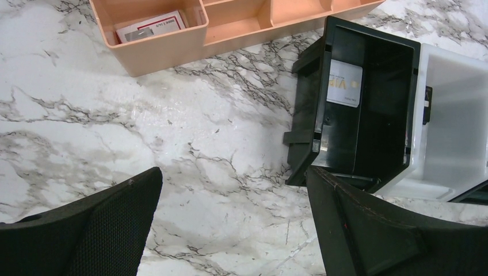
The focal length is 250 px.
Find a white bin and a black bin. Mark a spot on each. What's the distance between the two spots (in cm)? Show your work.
White bin: at (446, 171), depth ≈ 33.9 cm
Black bin: at (356, 68), depth ≈ 33.9 cm
Difference across the image ≈ 18.8 cm
Depth difference = 33.9 - 33.9 = 0.0 cm
Total distance = sqrt(difference across the image^2 + depth difference^2) = sqrt(18.8^2 + 0.0^2) = 18.8 cm
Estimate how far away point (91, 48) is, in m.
0.268
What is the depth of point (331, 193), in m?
0.109
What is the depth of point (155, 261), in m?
0.280
